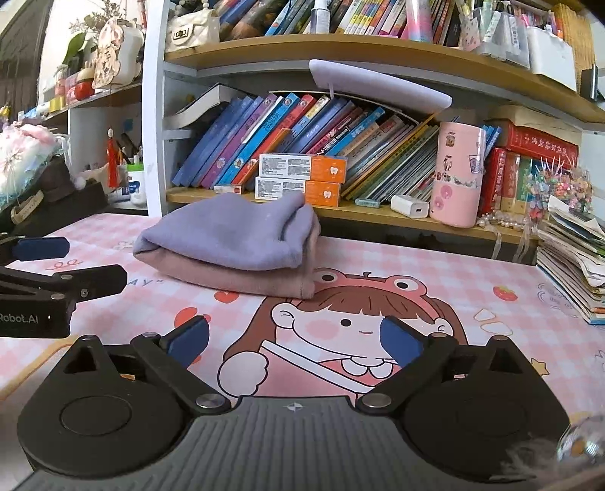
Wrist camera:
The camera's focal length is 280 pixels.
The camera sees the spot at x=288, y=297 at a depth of 26.6 centimeters.
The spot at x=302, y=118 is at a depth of 46.9 centimeters.
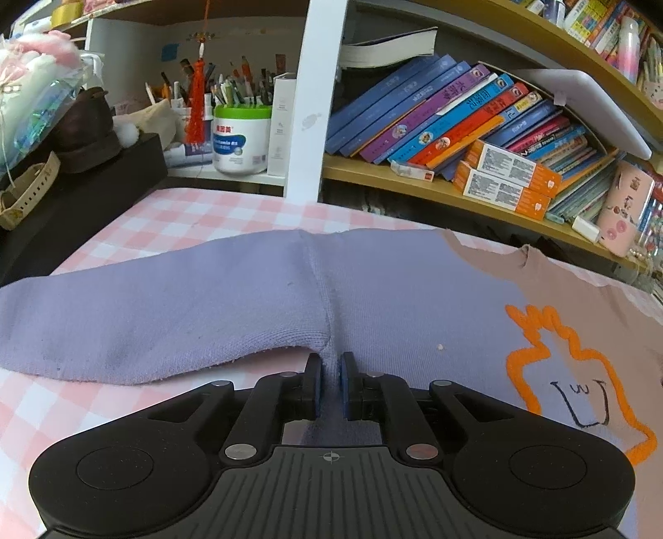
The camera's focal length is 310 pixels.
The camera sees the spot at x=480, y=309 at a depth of 21.9 centimeters.
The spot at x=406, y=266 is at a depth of 24.8 centimeters.
